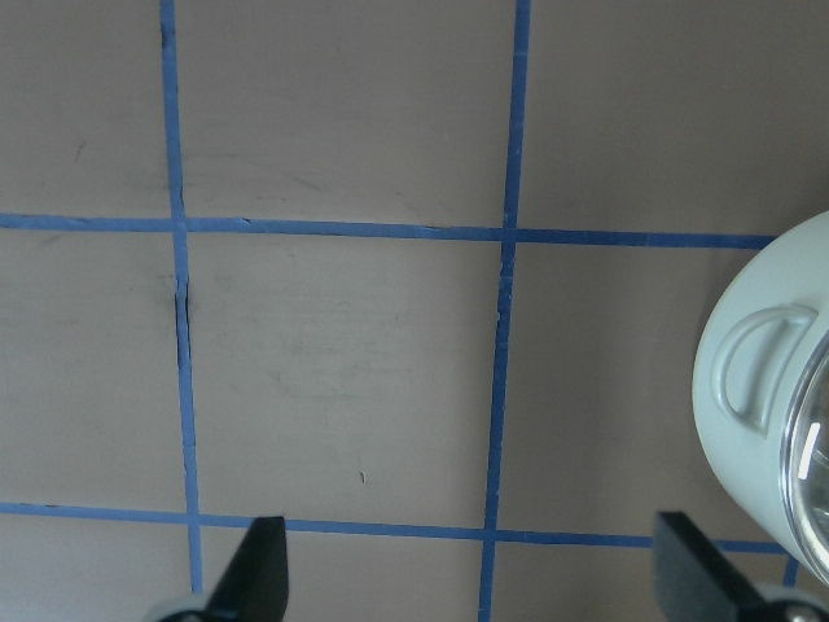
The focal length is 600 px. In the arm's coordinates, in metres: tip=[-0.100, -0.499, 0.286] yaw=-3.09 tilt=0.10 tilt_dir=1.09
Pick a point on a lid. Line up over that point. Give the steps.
Lid: pixel (807, 433)
Where the gripper would land: (455, 315)
Offset right in the picture ≈ 0.189 m
Offset up in the picture ≈ -0.041 m
Picture right, in the arm's axes = (cos(yaw), sin(yaw)) = (cos(-3.09), sin(-3.09)) = (-0.999, -0.052)
Picture up, in the arm's axes = (-sin(yaw), cos(yaw)) = (0.052, -0.999)
Move = offset right × picture right + offset up × picture up = 0.189 × (-0.999, -0.052) + (-0.041) × (0.052, -0.999) = (-0.191, 0.031) m
Goal = tip + move = (-0.100, -0.499) + (-0.191, 0.031) = (-0.291, -0.468) m
Distance to move = √((-0.191)² + 0.031²) = 0.193 m
Lined up already (within 0.02 m)? 0.193 ≥ 0.02, so no
